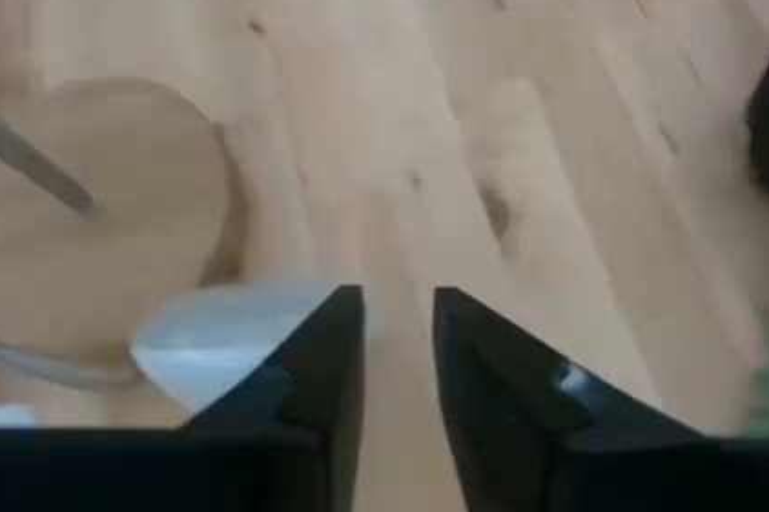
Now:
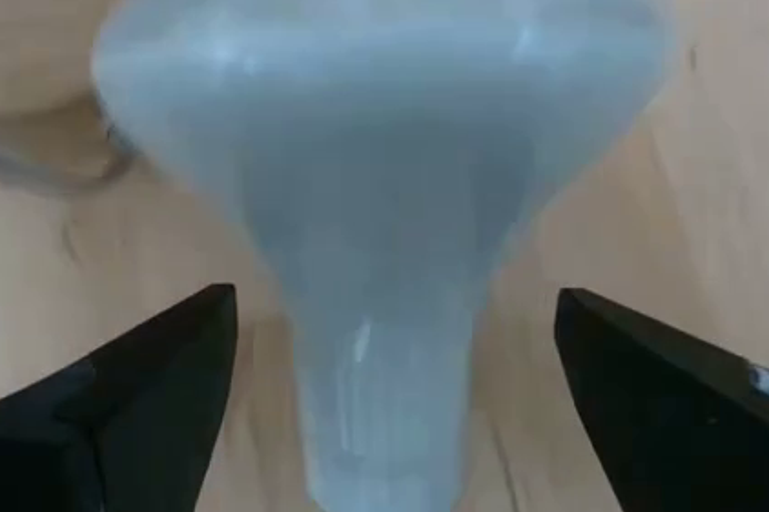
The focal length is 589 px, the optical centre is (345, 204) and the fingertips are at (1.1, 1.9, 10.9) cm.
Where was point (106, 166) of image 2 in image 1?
[130, 376]
